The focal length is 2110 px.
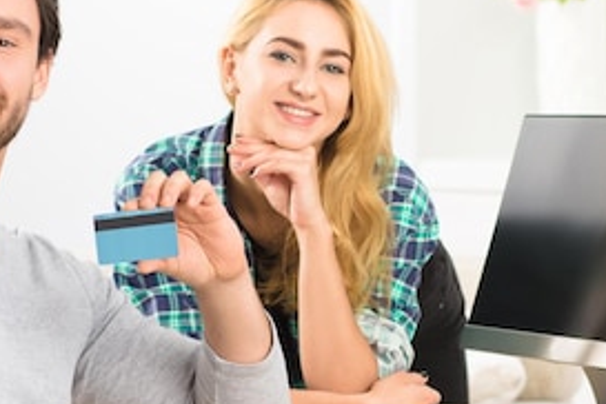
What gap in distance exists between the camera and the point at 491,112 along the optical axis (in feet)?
15.9

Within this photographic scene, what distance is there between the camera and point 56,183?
5763 millimetres

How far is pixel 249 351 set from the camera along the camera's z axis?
92.4 inches

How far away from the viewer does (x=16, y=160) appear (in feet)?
19.1

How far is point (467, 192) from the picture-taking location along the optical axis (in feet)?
15.5

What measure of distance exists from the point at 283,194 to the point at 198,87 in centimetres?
259

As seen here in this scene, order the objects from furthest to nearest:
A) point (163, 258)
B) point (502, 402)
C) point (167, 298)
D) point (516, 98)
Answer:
point (516, 98)
point (502, 402)
point (167, 298)
point (163, 258)

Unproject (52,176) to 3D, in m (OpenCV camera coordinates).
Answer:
(-0.69, -0.07, 5.77)

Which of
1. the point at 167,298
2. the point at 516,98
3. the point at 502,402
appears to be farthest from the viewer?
the point at 516,98

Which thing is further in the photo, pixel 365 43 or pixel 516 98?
pixel 516 98

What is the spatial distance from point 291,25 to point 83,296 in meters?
0.74

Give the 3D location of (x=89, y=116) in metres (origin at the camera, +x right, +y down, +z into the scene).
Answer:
(-0.57, -0.23, 5.67)

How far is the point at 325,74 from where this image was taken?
294cm

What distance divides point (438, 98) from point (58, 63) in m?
1.27

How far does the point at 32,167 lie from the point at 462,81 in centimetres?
147

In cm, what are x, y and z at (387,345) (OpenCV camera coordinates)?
(11, 19, 287)

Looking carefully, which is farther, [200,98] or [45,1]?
[200,98]

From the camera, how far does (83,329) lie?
2330 mm

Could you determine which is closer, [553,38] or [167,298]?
[167,298]

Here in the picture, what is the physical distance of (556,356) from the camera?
8.62 feet

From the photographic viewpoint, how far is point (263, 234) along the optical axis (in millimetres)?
2936

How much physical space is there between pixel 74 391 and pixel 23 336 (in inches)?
6.8

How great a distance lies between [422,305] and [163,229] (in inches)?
35.2
